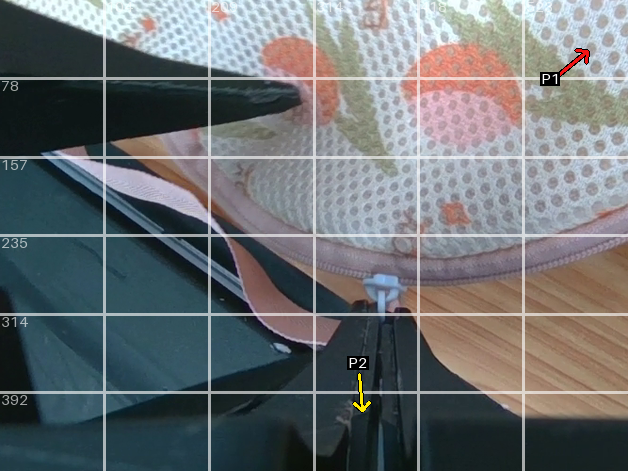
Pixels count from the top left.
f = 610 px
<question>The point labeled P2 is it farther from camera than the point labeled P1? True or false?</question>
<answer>false</answer>
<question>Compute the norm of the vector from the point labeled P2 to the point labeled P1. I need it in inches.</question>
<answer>about 3.2 in</answer>
